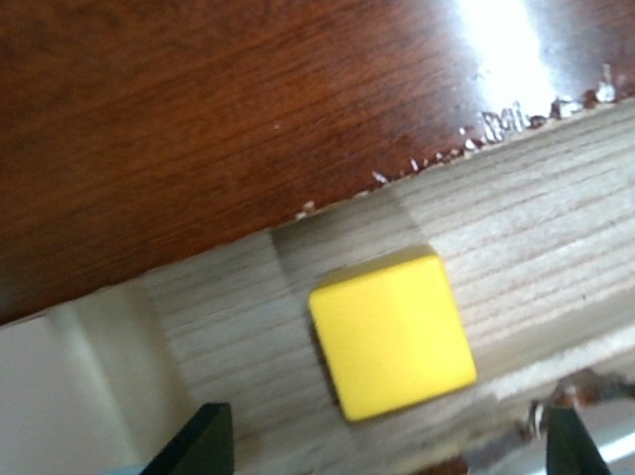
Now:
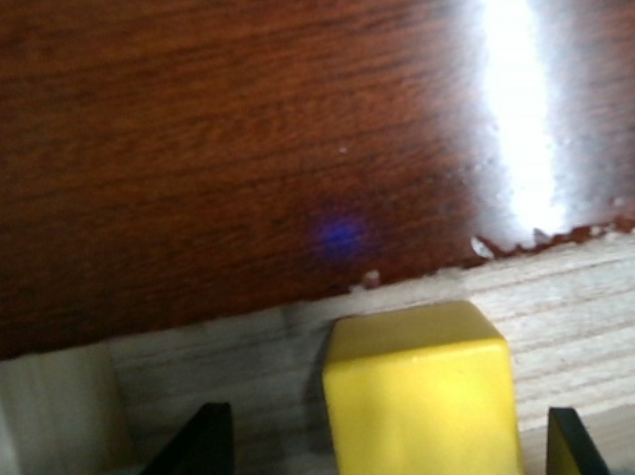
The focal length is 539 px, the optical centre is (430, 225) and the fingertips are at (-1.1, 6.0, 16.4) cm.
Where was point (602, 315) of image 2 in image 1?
[539, 239]
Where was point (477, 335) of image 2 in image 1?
[419, 256]
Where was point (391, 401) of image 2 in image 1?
[359, 312]
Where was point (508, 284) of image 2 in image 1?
[456, 226]
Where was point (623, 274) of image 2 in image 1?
[550, 204]
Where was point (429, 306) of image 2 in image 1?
[395, 252]
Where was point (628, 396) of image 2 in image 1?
[573, 303]
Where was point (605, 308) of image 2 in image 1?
[540, 233]
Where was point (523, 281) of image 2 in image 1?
[468, 222]
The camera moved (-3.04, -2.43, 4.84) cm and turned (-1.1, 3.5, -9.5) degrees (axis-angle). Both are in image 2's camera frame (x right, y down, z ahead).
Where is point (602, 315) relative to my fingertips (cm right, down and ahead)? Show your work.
Match in image 1: (539, 239)
Lens distortion: small
Corrected for the turn = (539, 239) rotated by (1.1, -3.5, 9.5) degrees = (502, 244)
Parallax in x = 502 - 602 = -100 px
Pixels from centre = 502 - 430 = 72 px
Depth = (focal length * move right - pixels from centre * move ahead) / parallax = (539 * (-3.04) - 72 * 4.84) / (-100) = (-1638.56 - 348.48) / (-100) = -1987.04 / (-100) = 19.9 cm
Right of the camera = (x - centre x) * depth / focal length = (602 - 430) * 19.9 / 539 = 6.4 cm
Down from the camera = (y - centre y) * depth / focal length = (315 - 225) * 19.9 / 539 = 3.3 cm
From the fingertips = (right, down, depth) - fingertips = (6.4, 3.3, 19.9) - (-1.1, 6.0, 16.4) = (7.5, -2.7, 3.5) cm
Would closing now pinch that exact spot? no
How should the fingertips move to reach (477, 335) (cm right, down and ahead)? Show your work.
Match in image 1: (419, 256)
Lens distortion: small
Corrected for the turn = (419, 256) rotated by (1.1, -3.5, 9.5) degrees = (382, 241)
Parallax in x = 382 - 477 = -95 px
Pixels from centre = 382 - 430 = -48 px
Depth = (focal length * move right - pixels from centre * move ahead) / parallax = (539 * (-3.04) - (-48) * 4.84) / (-95) = (-1638.56 - (-232.32)) / (-95) = -1406.24 / (-95) = 14.8 cm
Right of the camera = (x - centre x) * depth / focal length = (477 - 430) * 14.8 / 539 = 1.3 cm
Down from the camera = (y - centre y) * depth / focal length = (335 - 225) * 14.8 / 539 = 3.0 cm
From the fingertips = (right, down, depth) - fingertips = (1.3, 3.0, 14.8) - (-1.1, 6.0, 16.4) = (2.4, -3.0, -1.6) cm
Would closing now pinch that exact spot? no
